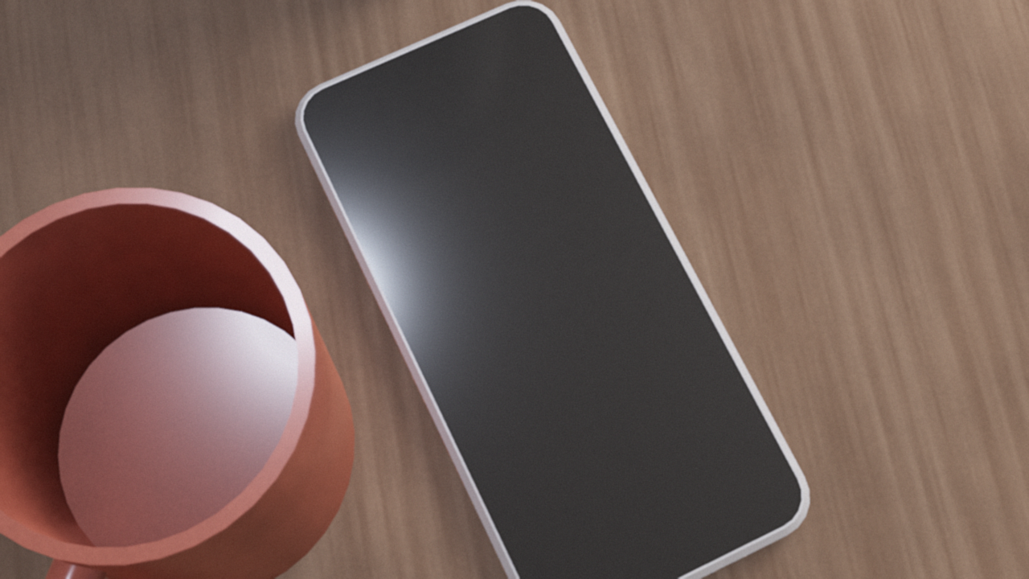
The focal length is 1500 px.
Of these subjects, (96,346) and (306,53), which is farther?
(306,53)

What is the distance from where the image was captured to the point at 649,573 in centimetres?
32.4

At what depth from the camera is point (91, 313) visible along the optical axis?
1.051 ft

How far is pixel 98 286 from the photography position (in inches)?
12.25

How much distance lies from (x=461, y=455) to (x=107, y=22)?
140mm

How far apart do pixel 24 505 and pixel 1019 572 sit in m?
0.212

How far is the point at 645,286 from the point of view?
342 mm

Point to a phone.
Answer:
(548, 309)

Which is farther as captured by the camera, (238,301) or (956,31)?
(956,31)

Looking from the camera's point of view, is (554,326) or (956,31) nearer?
(554,326)

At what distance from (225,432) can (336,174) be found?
0.211 feet

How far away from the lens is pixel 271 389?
1.112 ft

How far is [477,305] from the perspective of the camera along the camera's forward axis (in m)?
0.341

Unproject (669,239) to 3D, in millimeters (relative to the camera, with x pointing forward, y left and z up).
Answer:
(346, -36, 12)

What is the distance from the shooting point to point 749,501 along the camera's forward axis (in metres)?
0.329

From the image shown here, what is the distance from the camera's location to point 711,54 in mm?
368

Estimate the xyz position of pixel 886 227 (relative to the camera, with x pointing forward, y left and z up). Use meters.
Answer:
(0.355, -0.088, 0.015)

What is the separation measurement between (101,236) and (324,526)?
0.272 feet
